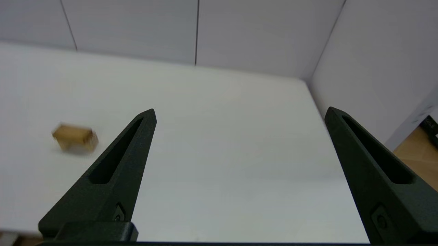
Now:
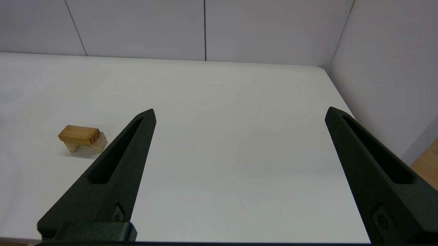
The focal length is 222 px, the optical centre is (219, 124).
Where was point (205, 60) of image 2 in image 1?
[195, 63]
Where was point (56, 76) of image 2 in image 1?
[46, 69]
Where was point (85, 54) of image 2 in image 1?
[75, 47]
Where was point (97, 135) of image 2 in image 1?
[89, 134]
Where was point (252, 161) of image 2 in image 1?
[233, 167]
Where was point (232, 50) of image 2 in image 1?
[221, 56]
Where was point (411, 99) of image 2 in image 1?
[372, 120]
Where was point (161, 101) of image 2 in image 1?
[151, 104]
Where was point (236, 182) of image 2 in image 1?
[217, 186]
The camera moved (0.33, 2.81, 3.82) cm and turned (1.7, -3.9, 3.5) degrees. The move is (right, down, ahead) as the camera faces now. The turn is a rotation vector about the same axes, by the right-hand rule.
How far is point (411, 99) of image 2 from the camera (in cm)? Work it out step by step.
Match in image 1: (372, 120)
Lens distortion: small
Corrected for the turn = (372, 120) rotated by (-1.7, 3.9, -3.5) degrees = (395, 116)
Parallax in y = 116 − 99 = 17 px
Pixels from centre = 116 − 124 = -8 px
Depth = (focal length × move down − pixels from centre × move ahead) / parallax = (222 × 2.81 − (-8) × 3.82) / 17 = (623.82 − (-30.56)) / 17 = 654.38 / 17 = 38.5 cm
